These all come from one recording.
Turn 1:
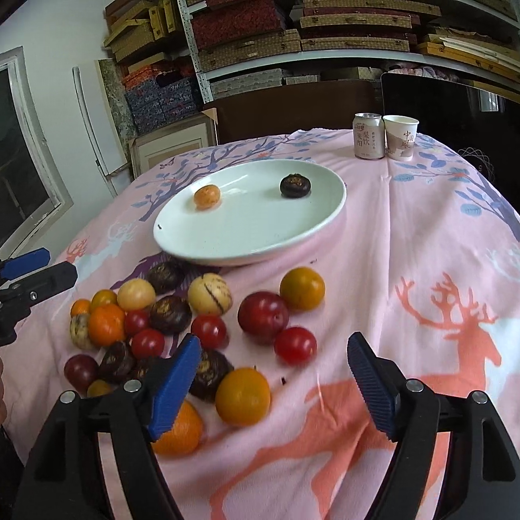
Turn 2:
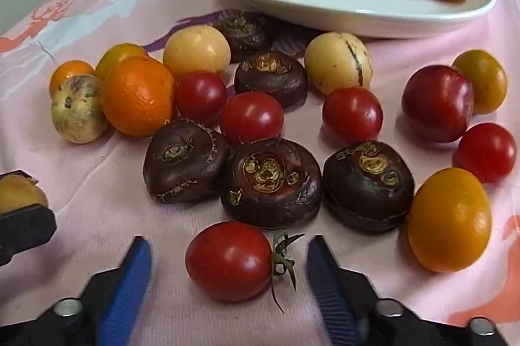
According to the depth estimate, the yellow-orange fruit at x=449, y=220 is 0.096 metres from the camera.
